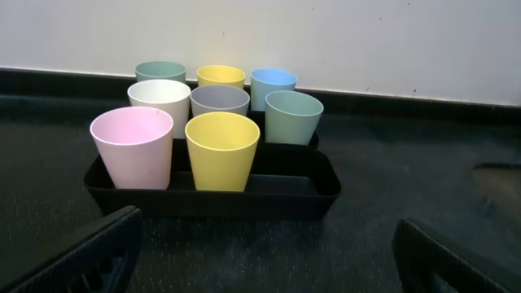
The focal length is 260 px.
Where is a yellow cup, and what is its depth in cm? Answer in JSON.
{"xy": [223, 133], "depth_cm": 30.0}
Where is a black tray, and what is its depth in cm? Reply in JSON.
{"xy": [269, 198], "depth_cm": 27.0}
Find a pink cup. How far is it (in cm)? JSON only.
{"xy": [131, 130], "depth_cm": 29.5}
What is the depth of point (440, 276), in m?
0.07
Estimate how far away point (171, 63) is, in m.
0.43
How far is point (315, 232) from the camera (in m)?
0.28
